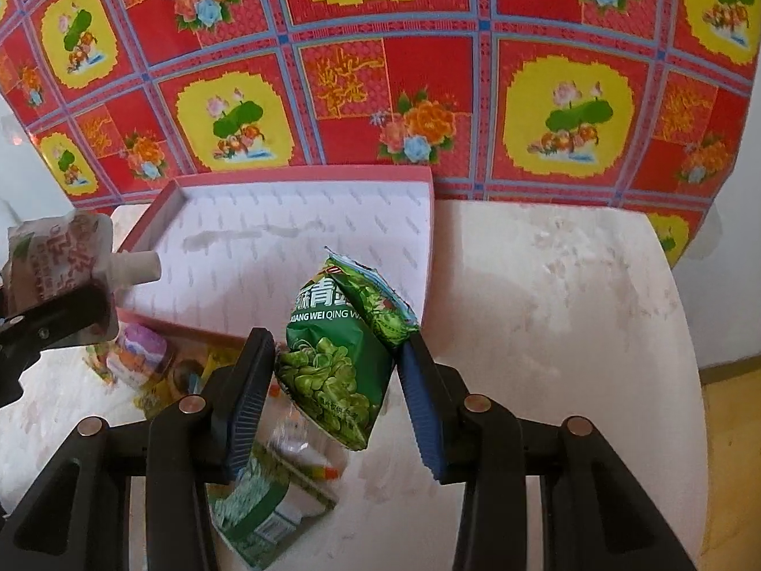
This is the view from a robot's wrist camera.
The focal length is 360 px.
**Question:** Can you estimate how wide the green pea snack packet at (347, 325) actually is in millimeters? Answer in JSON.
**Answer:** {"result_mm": 35}

